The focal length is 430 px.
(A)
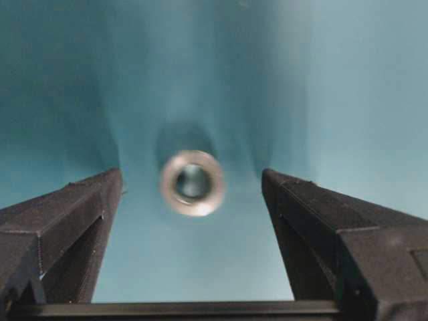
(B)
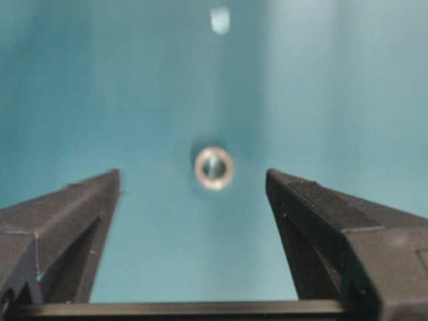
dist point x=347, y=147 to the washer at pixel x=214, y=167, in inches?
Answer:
3.6
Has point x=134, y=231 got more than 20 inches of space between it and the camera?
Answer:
No.
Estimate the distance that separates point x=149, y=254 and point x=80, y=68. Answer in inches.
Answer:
5.2
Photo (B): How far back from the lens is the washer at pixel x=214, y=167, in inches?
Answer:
10.9
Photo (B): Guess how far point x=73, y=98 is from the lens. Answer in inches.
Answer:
11.1
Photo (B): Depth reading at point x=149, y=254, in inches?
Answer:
10.8
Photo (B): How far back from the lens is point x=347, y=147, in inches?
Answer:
11.3
